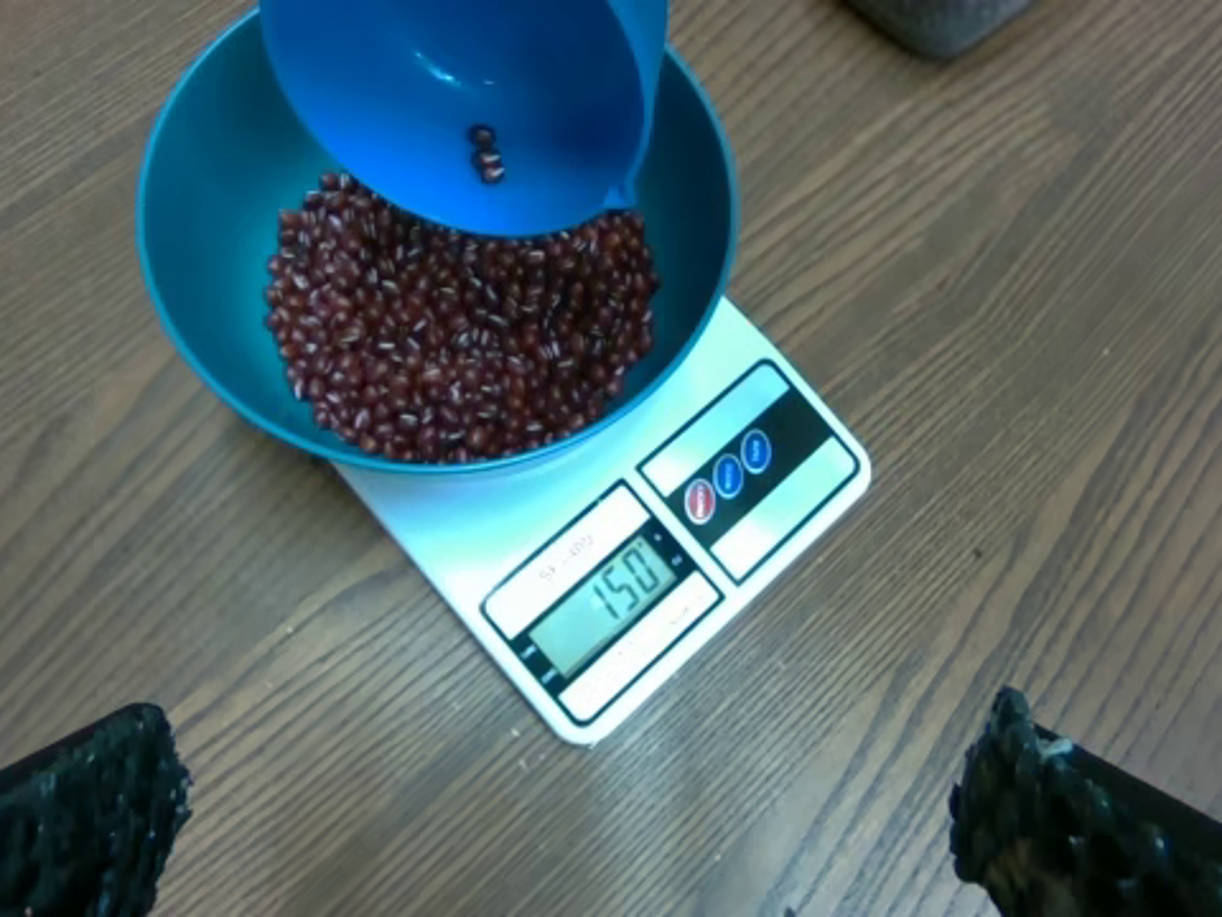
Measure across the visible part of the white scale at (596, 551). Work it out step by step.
Real span: about 15.2 cm
Edges: (457, 612), (774, 348)
Span in pixels = sqrt((774 - 457)^2 + (612 - 348)^2) = 413 px
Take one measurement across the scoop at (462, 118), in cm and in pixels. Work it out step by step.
Real span: about 8.5 cm
Edges: (299, 118), (653, 118)
Span in pixels = 653 - 299 = 354 px
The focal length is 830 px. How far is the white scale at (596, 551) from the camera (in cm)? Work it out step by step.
Distance = focal length * real span / span in pixels = 830 * 15.2 / 413 = 30.5 cm
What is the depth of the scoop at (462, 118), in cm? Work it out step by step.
Distance = focal length * real span / span in pixels = 830 * 8.5 / 354 = 19.9 cm
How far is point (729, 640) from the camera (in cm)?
30.1
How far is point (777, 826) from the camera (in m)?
0.283
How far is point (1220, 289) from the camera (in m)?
0.358
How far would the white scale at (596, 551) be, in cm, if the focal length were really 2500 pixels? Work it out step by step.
Distance = focal length * real span / span in pixels = 2500 * 15.2 / 413 = 92.0 cm
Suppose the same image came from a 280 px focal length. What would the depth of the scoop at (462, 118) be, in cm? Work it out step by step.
Distance = focal length * real span / span in pixels = 280 * 8.5 / 354 = 6.7 cm
